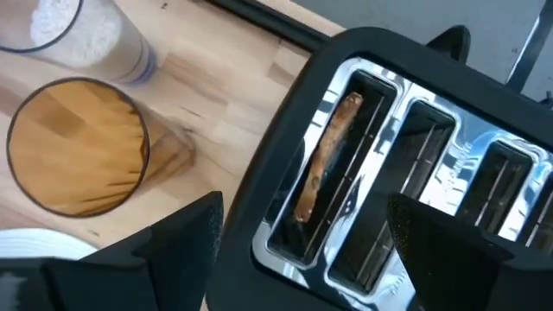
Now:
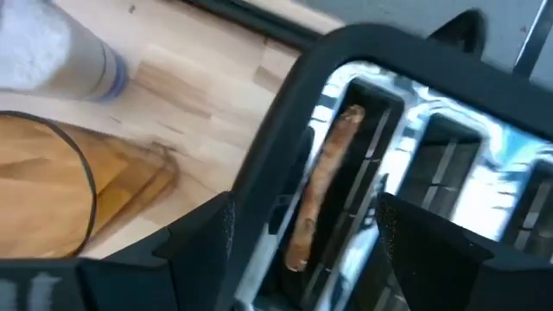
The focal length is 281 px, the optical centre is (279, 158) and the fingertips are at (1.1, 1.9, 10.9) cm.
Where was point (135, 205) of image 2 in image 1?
[159, 175]
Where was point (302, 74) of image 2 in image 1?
[313, 70]
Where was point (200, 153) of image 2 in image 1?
[216, 136]
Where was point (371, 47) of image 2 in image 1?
[372, 46]
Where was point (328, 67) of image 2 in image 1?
[335, 64]
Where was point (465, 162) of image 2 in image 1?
[441, 142]
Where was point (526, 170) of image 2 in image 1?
[485, 149]
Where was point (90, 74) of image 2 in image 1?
[130, 59]
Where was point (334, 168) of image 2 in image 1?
[338, 138]
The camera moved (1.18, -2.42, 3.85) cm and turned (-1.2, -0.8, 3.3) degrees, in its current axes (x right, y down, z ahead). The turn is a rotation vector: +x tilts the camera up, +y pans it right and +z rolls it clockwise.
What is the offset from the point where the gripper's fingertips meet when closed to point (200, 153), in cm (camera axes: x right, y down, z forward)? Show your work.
Match in image 1: (216, 136)
Lens distortion: small
With the camera's turn undone = (216, 136) rotated by (1.2, 0.8, -3.3) degrees = (219, 134)
Parallax in x = 219 - 200 = 19 px
Pixels from centre = 219 - 279 = -60 px
Depth = (focal length · move right - pixels from centre · move ahead) / parallax = (281 · 1.18 - (-60) · 3.85) / 19 = (331.58 - (-231)) / 19 = 562.58 / 19 = 29.6 cm
Right of the camera = (x - centre x) · depth / focal length = (200 - 279) · 29.6 / 281 = -8.3 cm
Down from the camera = (y - centre y) · depth / focal length = (153 - 158) · 29.6 / 281 = -0.5 cm
Offset = (right, down, depth) - fingertips = (-8.3, -0.5, 29.6) - (1.1, 1.9, 10.9) = (-9.4, -2.4, 18.7) cm
Between the fingers? no
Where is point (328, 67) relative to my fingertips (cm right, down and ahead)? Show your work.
Match in image 1: (335, 64)
Lens distortion: small, but the shift is too small to rely on once the turn is undone
Depth ≈ 12.5 cm
Right of the camera = (x - centre x) · depth / focal length = (328 - 279) · 12.5 / 281 = 2.2 cm
Down from the camera = (y - centre y) · depth / focal length = (67 - 158) · 12.5 / 281 = -4.0 cm
Offset = (right, down, depth) - fingertips = (2.2, -4.0, 12.5) - (1.1, 1.9, 10.9) = (1.1, -5.9, 1.6) cm
Between the fingers? no
